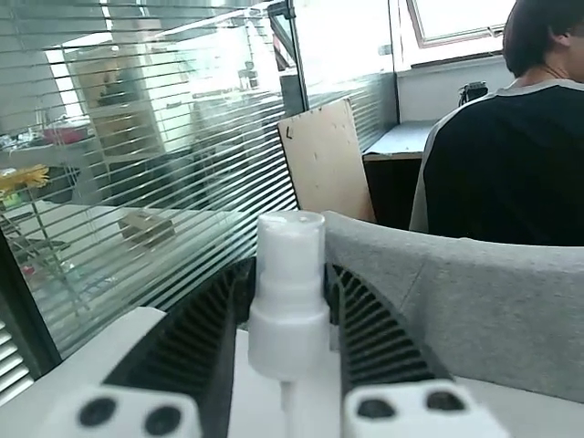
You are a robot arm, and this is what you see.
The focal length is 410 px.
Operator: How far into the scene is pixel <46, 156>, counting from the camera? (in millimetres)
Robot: Close to 732 millimetres.
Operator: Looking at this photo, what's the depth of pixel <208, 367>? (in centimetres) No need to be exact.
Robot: Somewhere near 9 centimetres.
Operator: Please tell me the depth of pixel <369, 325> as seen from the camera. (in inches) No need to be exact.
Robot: I'd say 4 inches.
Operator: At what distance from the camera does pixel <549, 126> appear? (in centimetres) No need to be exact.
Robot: It's roughly 78 centimetres from the lens.
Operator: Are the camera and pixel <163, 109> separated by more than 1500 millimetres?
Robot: No
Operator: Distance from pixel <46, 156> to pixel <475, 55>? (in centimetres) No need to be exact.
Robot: Best guess: 209 centimetres.
